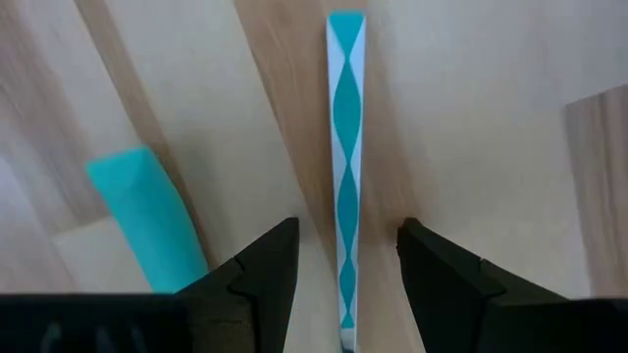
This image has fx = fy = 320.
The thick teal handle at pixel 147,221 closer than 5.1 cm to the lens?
No
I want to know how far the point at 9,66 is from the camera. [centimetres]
About 9.6 cm
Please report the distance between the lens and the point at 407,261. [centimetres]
About 9.4 cm
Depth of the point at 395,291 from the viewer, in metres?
About 0.120 m
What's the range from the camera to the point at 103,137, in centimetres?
About 10.2 cm
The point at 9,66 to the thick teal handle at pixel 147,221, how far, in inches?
About 2.5 in
